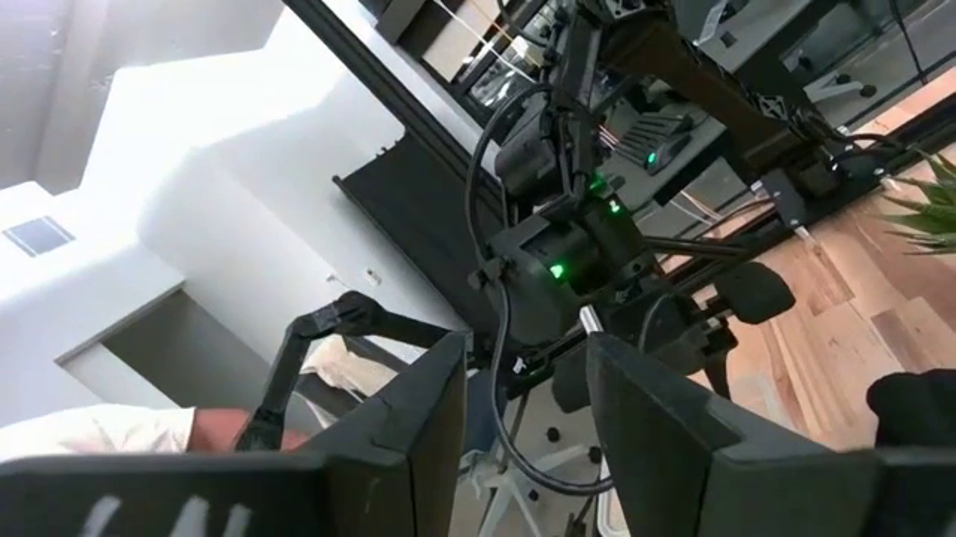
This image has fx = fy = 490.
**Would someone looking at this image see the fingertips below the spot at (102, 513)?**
No.

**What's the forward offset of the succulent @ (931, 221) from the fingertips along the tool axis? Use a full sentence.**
In the pointing direction, the distance still to close between the jaws and the succulent @ (931, 221) is 27.5 cm.

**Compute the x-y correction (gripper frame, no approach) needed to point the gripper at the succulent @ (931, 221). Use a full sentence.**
Aligning the claw with the succulent @ (931, 221) in the gripper frame takes 34.0 cm to the right and 4.3 cm down.

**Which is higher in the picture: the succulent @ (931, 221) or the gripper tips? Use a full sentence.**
The succulent @ (931, 221) is higher in the picture.

